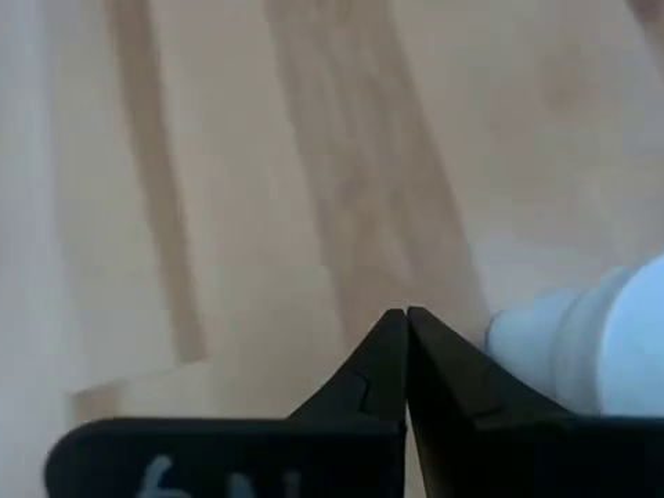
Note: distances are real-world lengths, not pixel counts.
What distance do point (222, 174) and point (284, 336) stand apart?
60 mm

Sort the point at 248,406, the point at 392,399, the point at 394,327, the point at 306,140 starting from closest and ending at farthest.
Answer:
1. the point at 392,399
2. the point at 394,327
3. the point at 248,406
4. the point at 306,140

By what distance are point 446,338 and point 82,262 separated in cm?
12.7

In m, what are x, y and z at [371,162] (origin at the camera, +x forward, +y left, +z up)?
(0.155, -0.014, 0.030)

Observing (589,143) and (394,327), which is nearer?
(394,327)

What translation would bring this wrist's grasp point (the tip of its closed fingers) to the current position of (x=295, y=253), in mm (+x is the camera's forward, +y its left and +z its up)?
(41, 29, 18)

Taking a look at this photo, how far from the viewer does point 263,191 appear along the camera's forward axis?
0.513 ft

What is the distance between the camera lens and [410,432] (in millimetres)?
128

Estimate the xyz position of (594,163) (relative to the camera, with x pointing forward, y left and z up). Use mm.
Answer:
(148, -89, 29)

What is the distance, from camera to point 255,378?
140 millimetres

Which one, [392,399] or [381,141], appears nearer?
[392,399]

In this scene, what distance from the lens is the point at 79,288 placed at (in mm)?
153

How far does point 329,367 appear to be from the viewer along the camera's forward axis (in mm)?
139

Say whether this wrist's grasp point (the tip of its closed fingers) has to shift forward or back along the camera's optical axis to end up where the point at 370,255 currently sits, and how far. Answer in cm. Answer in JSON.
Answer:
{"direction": "forward", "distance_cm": 3.9}

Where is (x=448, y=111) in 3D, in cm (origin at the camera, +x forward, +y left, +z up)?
(15.8, -4.1, 4.9)

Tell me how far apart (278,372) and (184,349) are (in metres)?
0.03

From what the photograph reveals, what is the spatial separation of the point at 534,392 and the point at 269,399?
0.301 ft

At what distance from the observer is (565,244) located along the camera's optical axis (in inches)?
5.57

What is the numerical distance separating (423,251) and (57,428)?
0.13 metres

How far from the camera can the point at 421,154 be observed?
0.506 ft

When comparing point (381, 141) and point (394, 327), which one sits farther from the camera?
point (381, 141)

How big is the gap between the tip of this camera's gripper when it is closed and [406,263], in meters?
0.04

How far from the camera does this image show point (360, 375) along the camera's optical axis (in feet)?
0.23

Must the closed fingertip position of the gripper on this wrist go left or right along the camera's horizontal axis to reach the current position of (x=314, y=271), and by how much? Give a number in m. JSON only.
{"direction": "left", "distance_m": 0.023}

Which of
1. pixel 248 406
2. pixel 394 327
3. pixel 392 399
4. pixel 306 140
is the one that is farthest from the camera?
pixel 306 140

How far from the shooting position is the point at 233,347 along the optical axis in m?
0.14

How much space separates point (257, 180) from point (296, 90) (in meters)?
0.04
